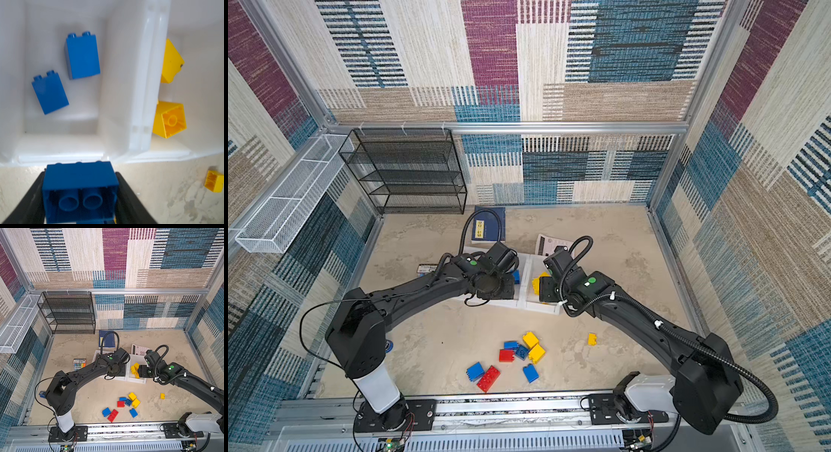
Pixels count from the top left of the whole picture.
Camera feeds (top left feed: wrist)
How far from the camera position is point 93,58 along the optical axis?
0.432 feet

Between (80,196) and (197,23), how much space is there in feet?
0.719

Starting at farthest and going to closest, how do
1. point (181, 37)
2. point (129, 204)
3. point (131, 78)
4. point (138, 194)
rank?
point (138, 194) → point (181, 37) → point (131, 78) → point (129, 204)

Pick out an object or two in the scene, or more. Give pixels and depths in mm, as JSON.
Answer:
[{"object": "blue brick", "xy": [79, 186], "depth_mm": 75}]

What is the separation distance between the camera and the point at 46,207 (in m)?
0.070

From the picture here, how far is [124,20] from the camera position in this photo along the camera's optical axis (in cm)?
12.2

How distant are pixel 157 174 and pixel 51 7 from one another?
28.2cm

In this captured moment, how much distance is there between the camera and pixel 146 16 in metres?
0.101

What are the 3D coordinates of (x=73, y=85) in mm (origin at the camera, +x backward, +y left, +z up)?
(-157, 51, 32)

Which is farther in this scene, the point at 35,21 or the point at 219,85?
the point at 219,85

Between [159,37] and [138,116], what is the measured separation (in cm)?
5.9

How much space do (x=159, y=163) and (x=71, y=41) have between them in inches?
8.94

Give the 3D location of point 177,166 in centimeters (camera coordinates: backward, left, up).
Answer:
(-26.2, -11.1, -9.0)

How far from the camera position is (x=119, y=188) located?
7.9 cm

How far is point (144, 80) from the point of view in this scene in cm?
10.8

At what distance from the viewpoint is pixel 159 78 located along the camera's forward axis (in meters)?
0.113

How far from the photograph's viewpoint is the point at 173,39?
0.209 meters

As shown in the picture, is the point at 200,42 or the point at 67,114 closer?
the point at 67,114
